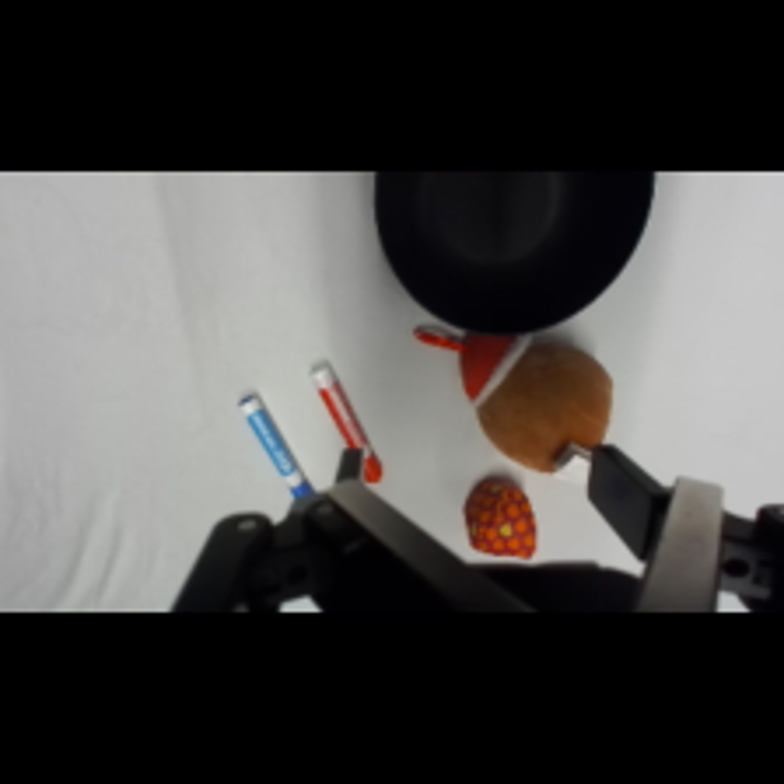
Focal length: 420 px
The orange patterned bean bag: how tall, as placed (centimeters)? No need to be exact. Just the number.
6
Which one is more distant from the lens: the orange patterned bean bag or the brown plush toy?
orange patterned bean bag
